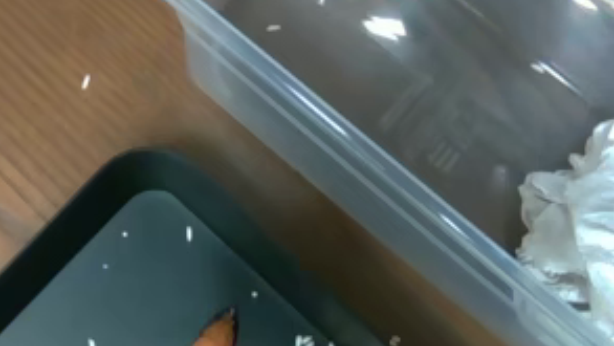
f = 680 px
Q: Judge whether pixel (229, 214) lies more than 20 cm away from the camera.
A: yes
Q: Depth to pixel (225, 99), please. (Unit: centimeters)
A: roughly 29.7 cm
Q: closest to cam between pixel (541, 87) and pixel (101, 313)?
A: pixel (101, 313)
